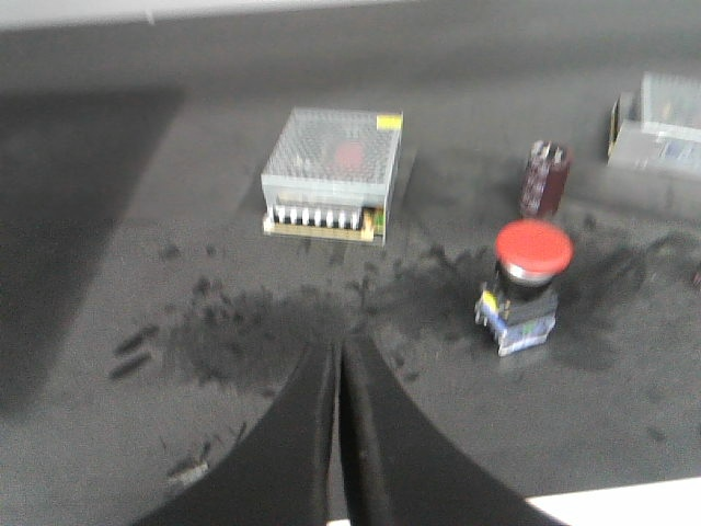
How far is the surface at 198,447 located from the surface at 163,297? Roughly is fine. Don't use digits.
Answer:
twelve centimetres
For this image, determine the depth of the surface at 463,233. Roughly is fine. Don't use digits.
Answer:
forty-two centimetres
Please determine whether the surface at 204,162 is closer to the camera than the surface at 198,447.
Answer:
no
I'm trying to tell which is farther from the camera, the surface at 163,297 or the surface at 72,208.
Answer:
the surface at 72,208
